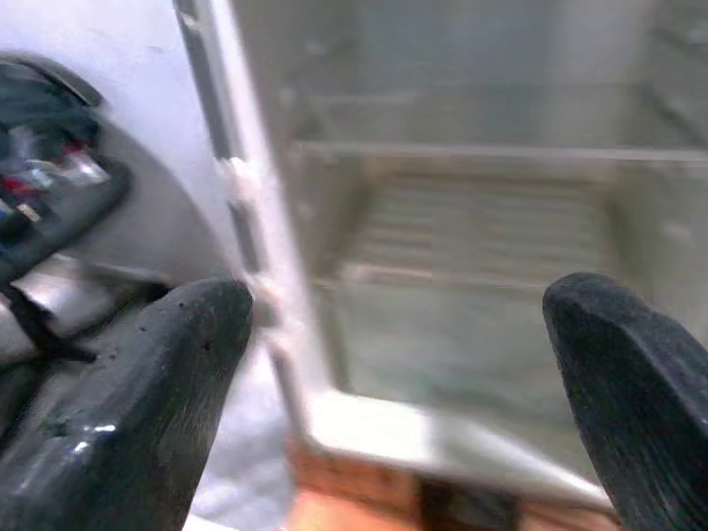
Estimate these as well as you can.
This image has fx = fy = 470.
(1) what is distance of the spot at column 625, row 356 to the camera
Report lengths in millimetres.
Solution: Roughly 71 mm.
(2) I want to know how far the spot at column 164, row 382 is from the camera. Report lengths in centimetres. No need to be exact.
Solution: Roughly 6 cm.
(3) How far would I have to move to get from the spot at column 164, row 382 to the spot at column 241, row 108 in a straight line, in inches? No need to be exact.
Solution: Roughly 14 in.
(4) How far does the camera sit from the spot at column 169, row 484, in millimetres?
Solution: Roughly 68 mm.
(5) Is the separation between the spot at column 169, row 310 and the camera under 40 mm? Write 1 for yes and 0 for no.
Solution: 0
